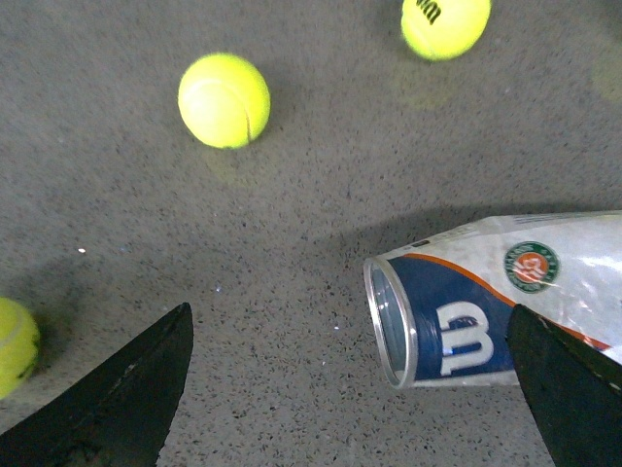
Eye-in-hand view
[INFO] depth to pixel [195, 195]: 305 mm
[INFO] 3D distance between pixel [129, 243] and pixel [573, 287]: 289 mm
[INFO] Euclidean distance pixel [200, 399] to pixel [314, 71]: 282 mm
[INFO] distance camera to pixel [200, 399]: 251 mm
